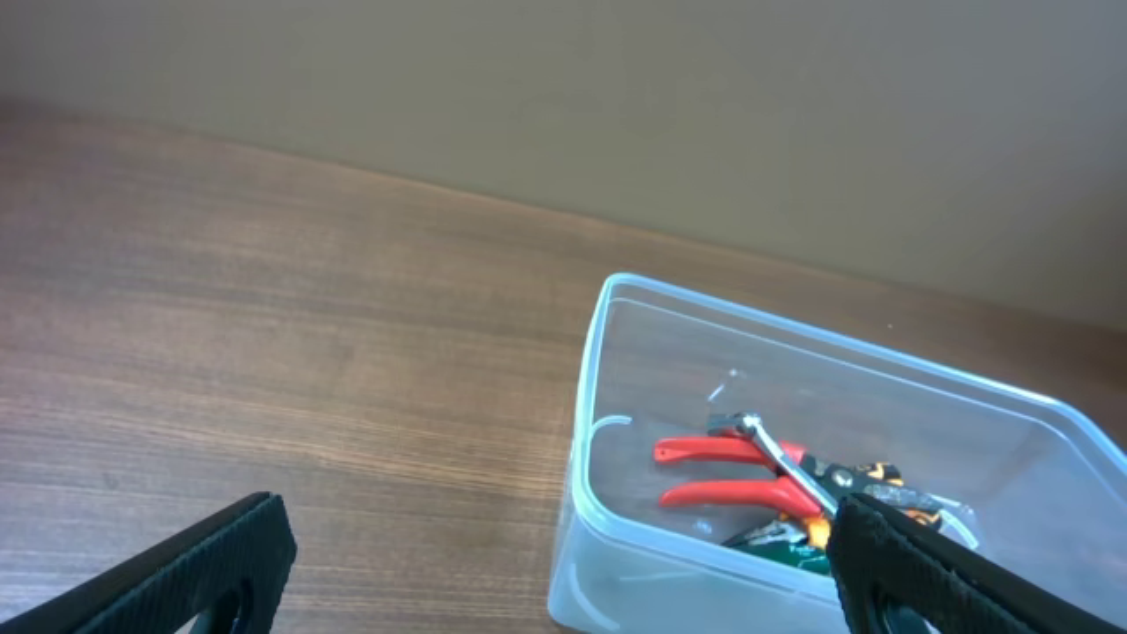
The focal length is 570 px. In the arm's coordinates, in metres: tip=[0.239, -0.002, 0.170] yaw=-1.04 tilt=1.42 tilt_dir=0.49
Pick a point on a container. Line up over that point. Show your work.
Container: pixel (691, 354)
Where the gripper would land: below the image
Offset right in the image ≈ 0.118 m
Offset up in the image ≈ 0.235 m
Image right, in the arm's axes = (cos(yaw), sin(yaw)) = (cos(-1.04), sin(-1.04)) = (0.506, -0.862)
Image up, in the arm's axes = (-sin(yaw), cos(yaw)) = (0.862, 0.506)
Move = offset right × image right + offset up × image up = 0.118 × (0.506, -0.862) + 0.235 × (0.862, 0.506) = (0.262, 0.017) m
Goal = tip + move = (0.239, -0.002) + (0.262, 0.017) = (0.501, 0.015) m
Distance to move = √(0.262² + 0.017²) = 0.263 m
Lined up before the move (within 0.02 m)? 0.263 ≥ 0.02, so no
